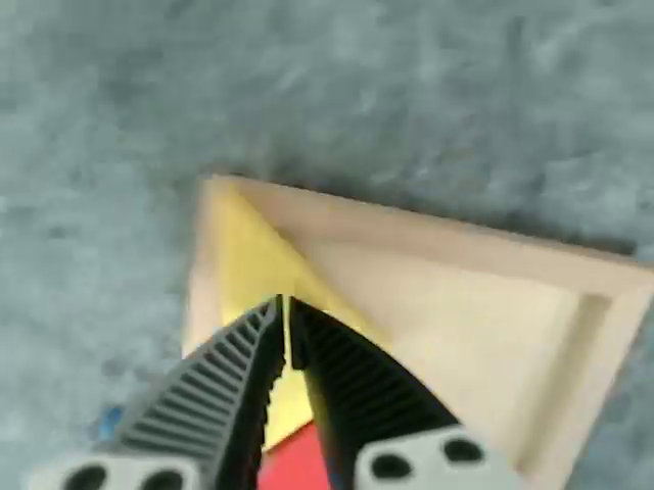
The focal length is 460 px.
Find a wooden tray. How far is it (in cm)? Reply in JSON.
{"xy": [516, 326], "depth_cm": 13.9}
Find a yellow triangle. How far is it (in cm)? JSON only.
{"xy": [260, 245], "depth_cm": 13.0}
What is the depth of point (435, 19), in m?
0.111
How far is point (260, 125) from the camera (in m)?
0.122
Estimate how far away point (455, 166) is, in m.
0.123
